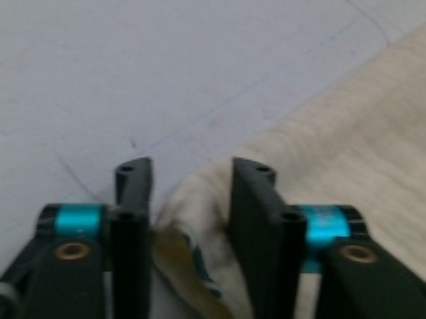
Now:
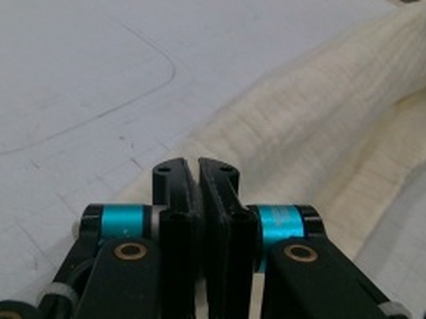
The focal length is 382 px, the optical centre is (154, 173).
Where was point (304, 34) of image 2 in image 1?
out of view
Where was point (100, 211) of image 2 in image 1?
on the gripper
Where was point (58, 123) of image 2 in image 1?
[236, 150]
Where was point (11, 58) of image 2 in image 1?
[154, 36]
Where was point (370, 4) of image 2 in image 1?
out of view
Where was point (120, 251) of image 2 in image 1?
on the gripper
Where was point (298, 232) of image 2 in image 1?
on the gripper
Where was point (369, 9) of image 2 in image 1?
out of view
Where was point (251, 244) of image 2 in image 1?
on the gripper
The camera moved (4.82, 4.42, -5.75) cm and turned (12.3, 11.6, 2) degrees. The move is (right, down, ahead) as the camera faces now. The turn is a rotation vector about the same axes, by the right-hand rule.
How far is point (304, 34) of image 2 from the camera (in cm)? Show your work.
Match in image 1: out of view, so can't triangulate
Estimated depth ≈ 31.9 cm
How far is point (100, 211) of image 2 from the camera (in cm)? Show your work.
Match in image 1: it moves with the camera, so can't triangulate
Estimated depth ≈ 8.7 cm
